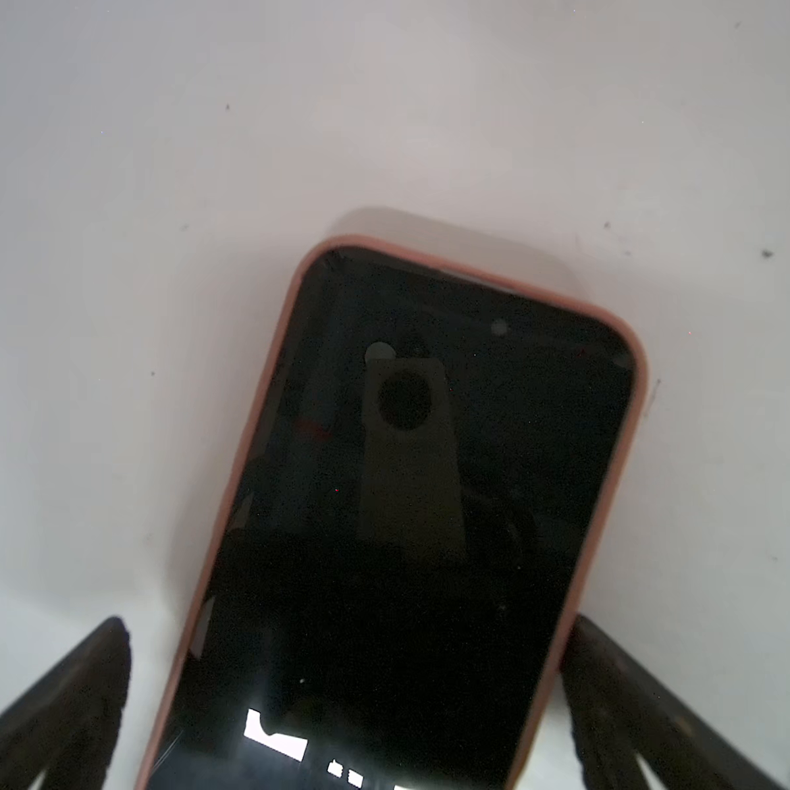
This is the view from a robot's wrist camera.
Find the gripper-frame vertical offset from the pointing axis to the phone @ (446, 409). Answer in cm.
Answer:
4.4 cm up
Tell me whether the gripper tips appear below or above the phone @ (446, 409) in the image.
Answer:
below
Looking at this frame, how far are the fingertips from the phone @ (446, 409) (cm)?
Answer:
5.1 cm
